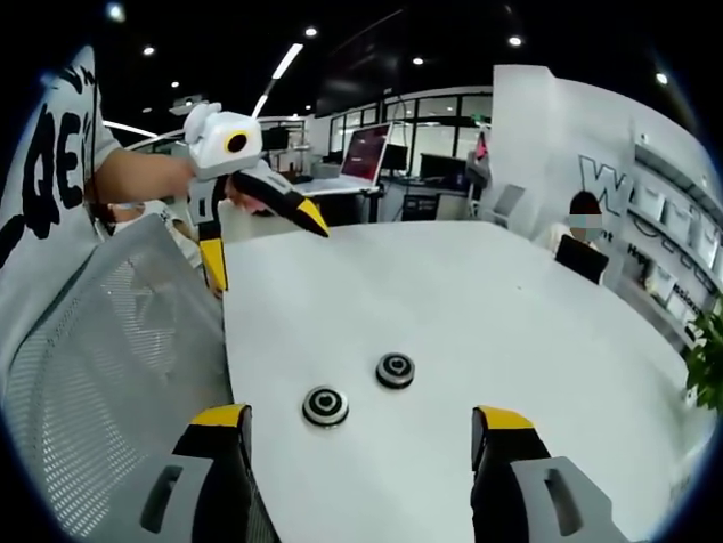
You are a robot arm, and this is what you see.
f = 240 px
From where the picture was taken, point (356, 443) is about 0.181m away.
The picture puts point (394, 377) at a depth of 0.235m.
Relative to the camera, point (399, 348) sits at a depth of 0.296m.
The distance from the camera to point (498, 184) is 1.906m.
